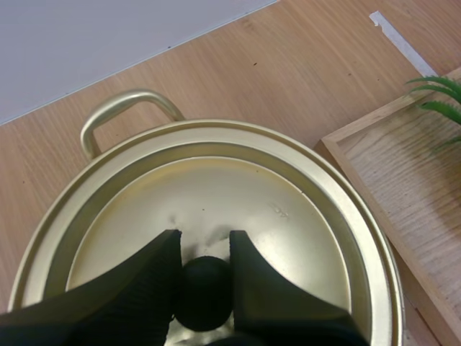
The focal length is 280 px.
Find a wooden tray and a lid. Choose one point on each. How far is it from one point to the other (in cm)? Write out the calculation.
Wooden tray: at (407, 180), depth ≈ 21.1 cm
Lid: at (204, 178), depth ≈ 14.6 cm
Offset across the image ≈ 14.7 cm
Depth offset = 21.1 - 14.6 = 6.5 cm
Distance = sqrt(offset across the image^2 + depth offset^2) = sqrt(14.7^2 + 6.5^2) = 16.1 cm
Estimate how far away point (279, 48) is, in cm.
25.8
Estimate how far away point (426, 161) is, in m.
0.215
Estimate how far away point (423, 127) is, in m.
0.223
